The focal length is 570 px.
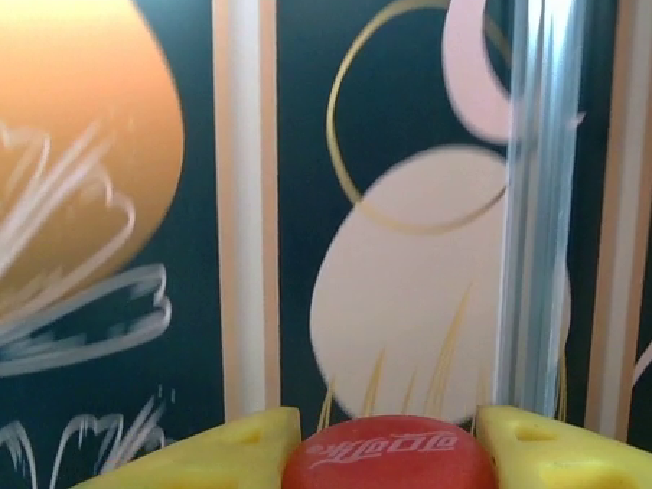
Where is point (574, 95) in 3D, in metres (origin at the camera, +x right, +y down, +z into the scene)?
(0.206, -0.123, 0.451)

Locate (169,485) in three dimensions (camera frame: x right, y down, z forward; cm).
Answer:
(-1.9, 3.0, 7.3)

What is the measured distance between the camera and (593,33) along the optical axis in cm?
43.3

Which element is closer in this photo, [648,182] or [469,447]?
[469,447]

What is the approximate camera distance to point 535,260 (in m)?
0.49

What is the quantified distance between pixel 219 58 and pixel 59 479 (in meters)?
0.30

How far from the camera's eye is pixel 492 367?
0.53m

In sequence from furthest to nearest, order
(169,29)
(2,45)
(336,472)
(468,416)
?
(468,416)
(169,29)
(2,45)
(336,472)

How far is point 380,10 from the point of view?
414 millimetres

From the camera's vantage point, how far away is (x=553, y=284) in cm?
48.8

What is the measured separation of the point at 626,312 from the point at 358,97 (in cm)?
26.8

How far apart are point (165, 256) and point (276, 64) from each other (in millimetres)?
150

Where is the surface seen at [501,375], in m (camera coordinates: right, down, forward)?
(0.165, 0.123, 0.526)

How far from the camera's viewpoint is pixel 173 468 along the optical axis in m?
0.07

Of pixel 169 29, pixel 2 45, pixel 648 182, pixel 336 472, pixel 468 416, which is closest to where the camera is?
pixel 336 472

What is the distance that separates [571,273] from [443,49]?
220mm

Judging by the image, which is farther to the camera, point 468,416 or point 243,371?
point 468,416

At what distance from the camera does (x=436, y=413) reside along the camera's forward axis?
1.679 ft

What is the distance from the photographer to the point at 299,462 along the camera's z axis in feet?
0.27

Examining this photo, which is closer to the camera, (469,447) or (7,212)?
(469,447)

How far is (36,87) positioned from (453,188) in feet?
1.01

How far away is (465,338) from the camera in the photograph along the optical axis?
19.96 inches
